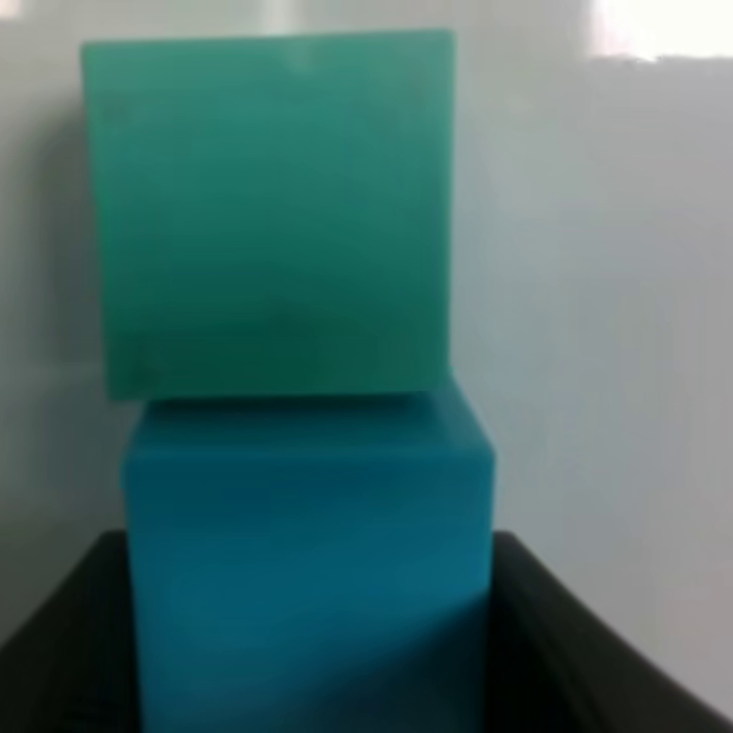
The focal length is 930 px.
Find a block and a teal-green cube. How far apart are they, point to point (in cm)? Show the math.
Block: at (309, 535), depth ≈ 10.4 cm
Teal-green cube: at (272, 171), depth ≈ 10.3 cm
Gap across the image ≈ 4.1 cm
Depth gap = 10.4 - 10.3 = 0.1 cm
Distance = √(gap across the image² + depth gap²) = √(4.1² + 0.1²) = 4.1 cm
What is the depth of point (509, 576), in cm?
10.5
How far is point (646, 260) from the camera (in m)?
0.144
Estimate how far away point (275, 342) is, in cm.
10.6
